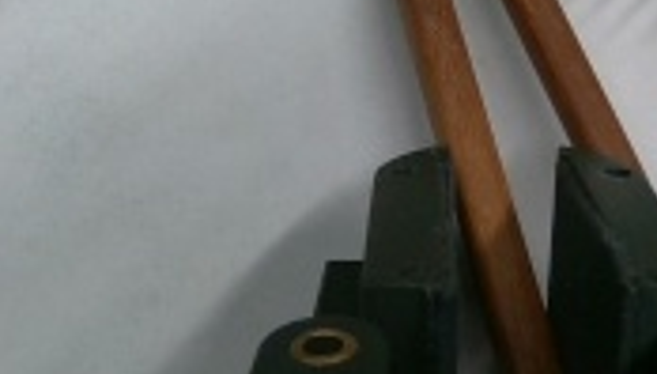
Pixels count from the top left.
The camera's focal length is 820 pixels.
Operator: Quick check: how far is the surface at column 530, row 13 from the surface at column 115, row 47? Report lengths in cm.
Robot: 6.4
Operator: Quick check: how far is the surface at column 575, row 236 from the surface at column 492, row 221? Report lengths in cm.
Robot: 1.2
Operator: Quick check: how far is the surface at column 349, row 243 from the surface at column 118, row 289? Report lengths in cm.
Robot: 3.2
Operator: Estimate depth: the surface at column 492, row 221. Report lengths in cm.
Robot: 9.5
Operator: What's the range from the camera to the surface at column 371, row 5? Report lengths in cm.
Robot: 13.5
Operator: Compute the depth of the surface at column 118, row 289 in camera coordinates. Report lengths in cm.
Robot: 11.7
